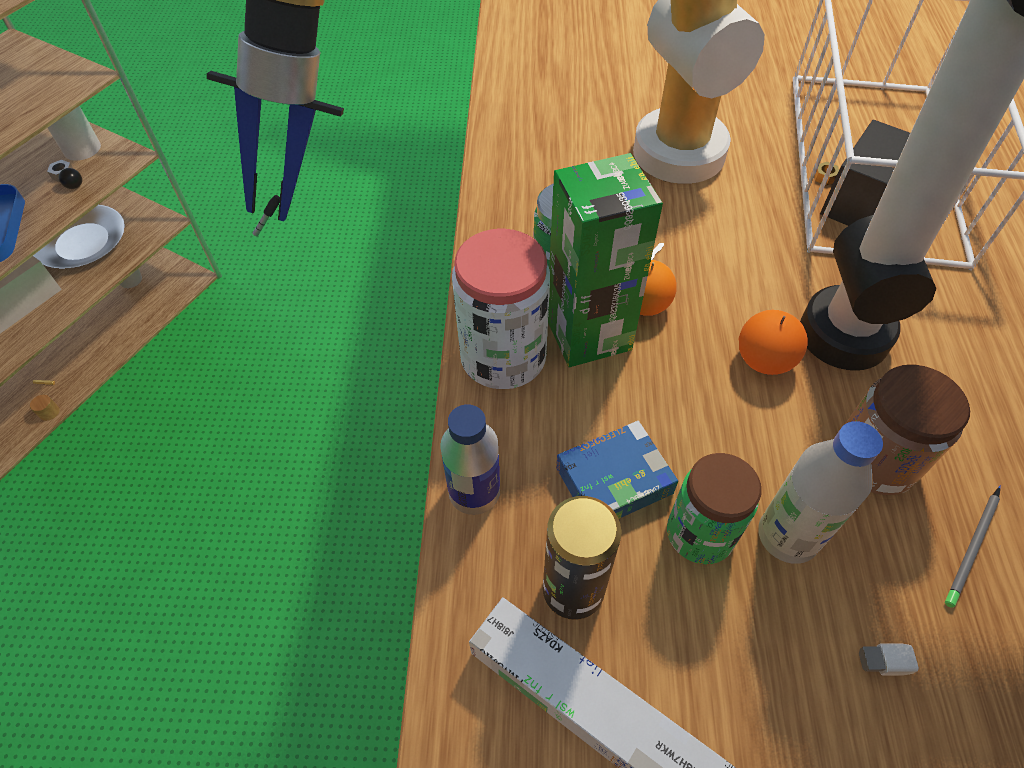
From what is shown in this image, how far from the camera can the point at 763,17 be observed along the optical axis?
1.143 metres

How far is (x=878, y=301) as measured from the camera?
69.0 centimetres

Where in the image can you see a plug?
(889, 659)

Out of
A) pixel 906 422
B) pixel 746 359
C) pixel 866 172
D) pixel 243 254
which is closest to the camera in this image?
pixel 906 422

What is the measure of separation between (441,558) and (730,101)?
0.747 metres

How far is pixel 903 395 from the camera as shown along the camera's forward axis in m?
0.626

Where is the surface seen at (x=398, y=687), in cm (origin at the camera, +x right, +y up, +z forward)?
(-19.5, -52.1, 128.6)

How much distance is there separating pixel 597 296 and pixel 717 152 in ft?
1.129

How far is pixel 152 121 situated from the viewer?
2166 mm

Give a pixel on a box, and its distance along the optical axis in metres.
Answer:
[600,256], 0.649 metres

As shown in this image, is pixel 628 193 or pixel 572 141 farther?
pixel 572 141

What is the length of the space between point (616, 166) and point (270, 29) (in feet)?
1.048

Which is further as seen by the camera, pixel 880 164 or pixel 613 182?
pixel 880 164

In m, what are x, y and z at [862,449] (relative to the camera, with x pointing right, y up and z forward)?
(0.247, -0.046, 0.527)

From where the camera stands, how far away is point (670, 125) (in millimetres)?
898

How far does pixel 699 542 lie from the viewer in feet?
2.027

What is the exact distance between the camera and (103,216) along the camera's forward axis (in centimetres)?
165.9

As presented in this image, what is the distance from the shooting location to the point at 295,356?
1.686 metres

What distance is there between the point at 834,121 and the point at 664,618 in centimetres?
57.5
